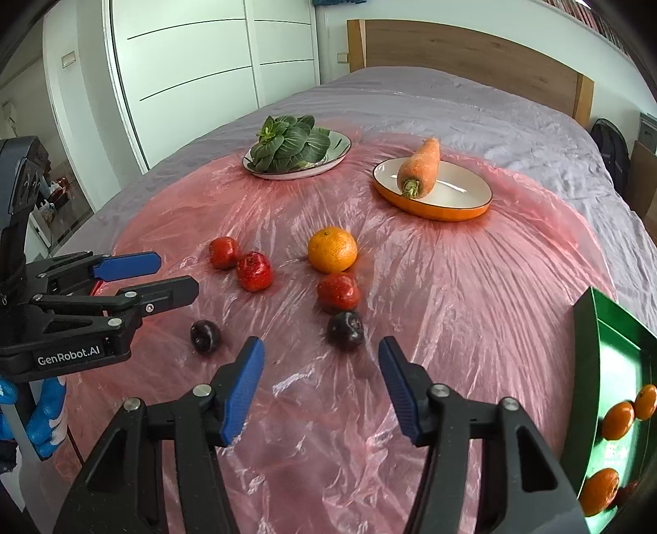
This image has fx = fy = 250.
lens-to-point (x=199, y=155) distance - 48 centimeters.
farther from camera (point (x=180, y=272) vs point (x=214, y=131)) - Point (x=214, y=131).
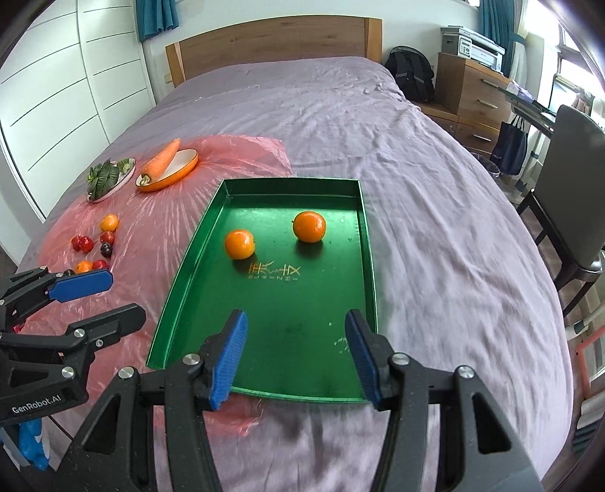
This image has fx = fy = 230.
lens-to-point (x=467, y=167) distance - 39 centimeters.
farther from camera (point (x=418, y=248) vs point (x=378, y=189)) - Point (x=378, y=189).
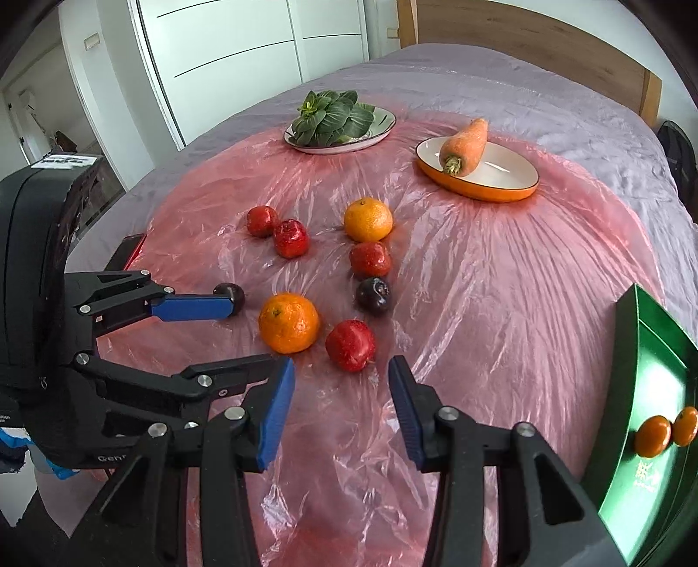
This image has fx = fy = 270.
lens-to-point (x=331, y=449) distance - 14 centimeters.
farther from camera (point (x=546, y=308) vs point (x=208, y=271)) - Point (x=208, y=271).
